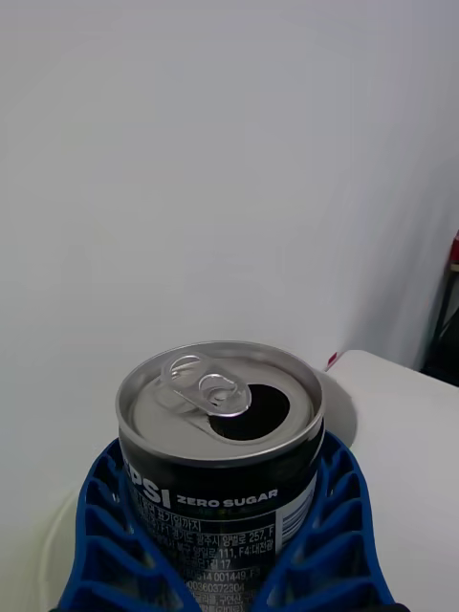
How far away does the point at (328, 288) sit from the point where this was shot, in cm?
75.0
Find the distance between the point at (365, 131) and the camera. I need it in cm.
65.4
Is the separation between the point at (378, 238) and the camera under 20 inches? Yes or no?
no
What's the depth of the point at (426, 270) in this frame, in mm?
1265
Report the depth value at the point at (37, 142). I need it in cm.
27.5
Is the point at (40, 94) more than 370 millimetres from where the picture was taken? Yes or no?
no
